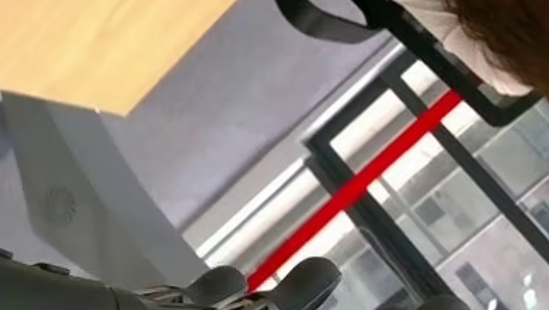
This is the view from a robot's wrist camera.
What's the range from the camera to the spot at 416,292? Tell me briefly.
Answer: I'd estimate 3.92 m.
I want to know how far the spot at 111,244 is from the spot at 381,97. Tell me briefly.
Answer: It's about 3.18 m.
Which is farther away in this picture, the spot at 111,244 or the spot at 413,260? Tell me briefly.
Answer: The spot at 413,260, by depth.
How far is the spot at 375,136 from where the picture was taken? Tell me briefly.
Answer: Maybe 4.34 m.
Does the spot at 386,204 lie beyond 3 m of the camera? Reply YES or NO.
Answer: YES.
Does the spot at 18,68 sit beyond the 1 m mark from the camera? Reply YES or NO.
Answer: NO.
